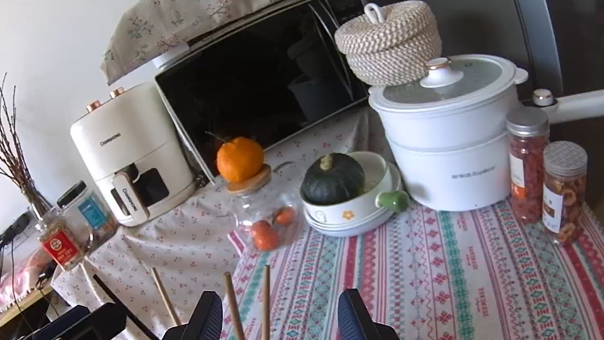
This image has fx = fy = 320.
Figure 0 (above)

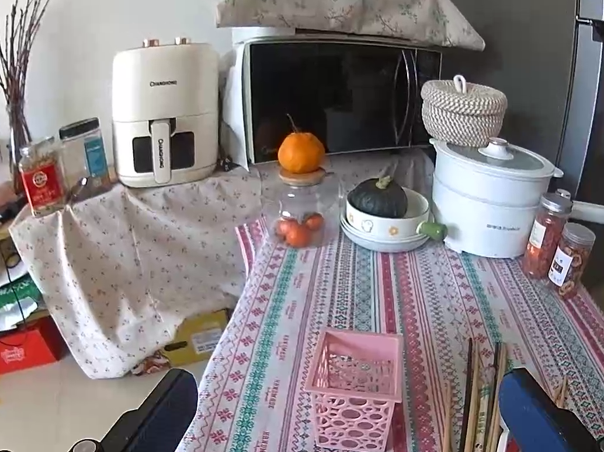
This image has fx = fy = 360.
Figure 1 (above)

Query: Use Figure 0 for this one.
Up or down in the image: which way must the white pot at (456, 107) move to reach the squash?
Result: Down
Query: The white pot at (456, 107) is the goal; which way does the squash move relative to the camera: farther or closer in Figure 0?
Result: Closer
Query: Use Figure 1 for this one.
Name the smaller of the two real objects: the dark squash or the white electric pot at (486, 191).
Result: The dark squash
